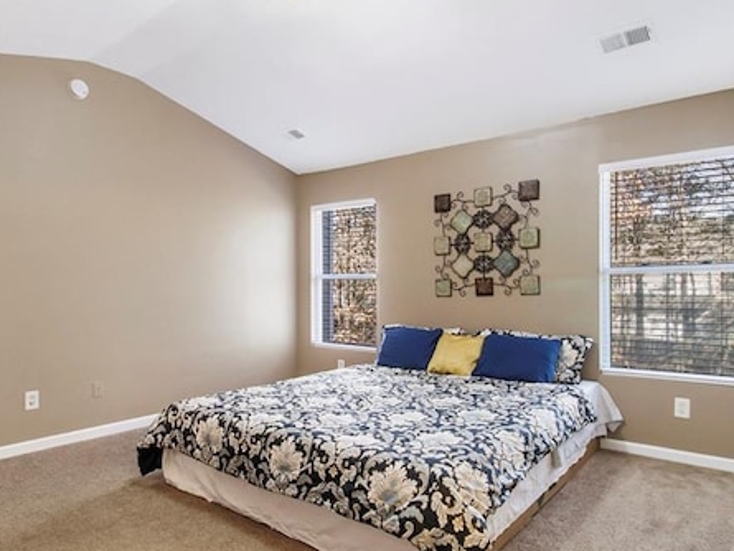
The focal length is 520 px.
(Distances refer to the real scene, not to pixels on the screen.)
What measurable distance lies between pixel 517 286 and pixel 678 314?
1078mm

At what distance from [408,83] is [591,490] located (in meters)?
2.85

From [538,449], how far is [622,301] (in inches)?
70.5

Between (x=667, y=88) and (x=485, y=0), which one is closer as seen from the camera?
(x=485, y=0)

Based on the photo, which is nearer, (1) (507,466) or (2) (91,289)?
(1) (507,466)

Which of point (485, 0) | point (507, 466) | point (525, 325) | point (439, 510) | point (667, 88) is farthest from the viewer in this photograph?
point (525, 325)

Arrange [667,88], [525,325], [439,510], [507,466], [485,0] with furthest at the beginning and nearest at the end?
1. [525,325]
2. [667,88]
3. [485,0]
4. [507,466]
5. [439,510]

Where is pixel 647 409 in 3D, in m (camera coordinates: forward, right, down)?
(3.68, 1.90, 0.92)

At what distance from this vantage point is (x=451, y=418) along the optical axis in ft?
8.97

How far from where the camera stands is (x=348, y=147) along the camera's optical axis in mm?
4867

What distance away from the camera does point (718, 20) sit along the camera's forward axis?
2.84m

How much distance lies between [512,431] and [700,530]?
3.36 feet

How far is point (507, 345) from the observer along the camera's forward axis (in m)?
3.84

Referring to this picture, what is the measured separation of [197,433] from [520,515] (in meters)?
1.66

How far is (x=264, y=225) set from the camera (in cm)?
523

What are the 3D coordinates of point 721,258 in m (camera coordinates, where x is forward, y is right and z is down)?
(3.54, 2.27, -0.11)

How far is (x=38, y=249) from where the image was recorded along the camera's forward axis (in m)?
3.56

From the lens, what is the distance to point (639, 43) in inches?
121

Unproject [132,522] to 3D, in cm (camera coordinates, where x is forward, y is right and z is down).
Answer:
(248, -116, 122)

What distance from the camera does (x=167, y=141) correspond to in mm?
4369

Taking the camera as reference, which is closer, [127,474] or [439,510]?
[439,510]

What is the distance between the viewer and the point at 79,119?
3.80 meters

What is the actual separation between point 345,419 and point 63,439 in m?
2.35
